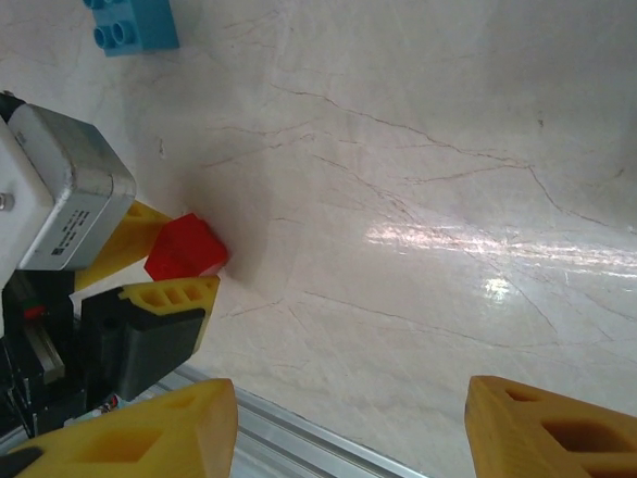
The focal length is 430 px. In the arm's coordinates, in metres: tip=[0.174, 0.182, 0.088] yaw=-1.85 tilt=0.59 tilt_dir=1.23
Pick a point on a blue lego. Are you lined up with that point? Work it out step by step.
Blue lego: at (128, 13)
Going straight down, the gripper lands at: (472, 260)
Offset right in the image ~ -0.148 m
Offset up in the image ~ 0.085 m
Image right, in the arm's axes = (cos(yaw), sin(yaw)) = (cos(-1.85), sin(-1.85)) = (-0.276, -0.961)
Image up, in the arm's axes = (-sin(yaw), cos(yaw)) = (0.961, -0.276)
Move = offset right * image right + offset up * image up = -0.148 * (-0.276, -0.961) + 0.085 * (0.961, -0.276) = (0.123, 0.119) m
New position = tip + move = (0.174, 0.182) + (0.123, 0.119) = (0.297, 0.301) m
Length of the move = sqrt(0.123**2 + 0.119**2) = 0.171 m
Lined up (within 0.02 m)? 0.171 >= 0.02, so no
